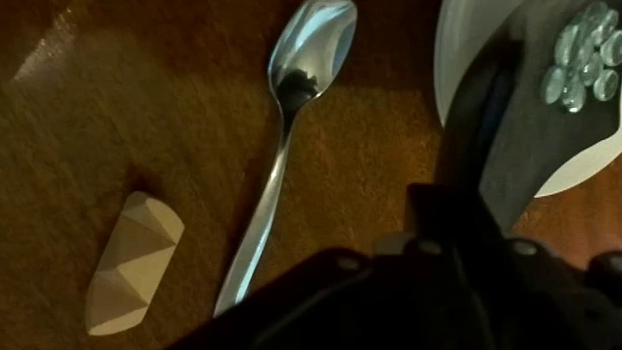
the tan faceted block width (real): 3.2 centimeters
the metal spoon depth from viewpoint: 29.7 centimeters
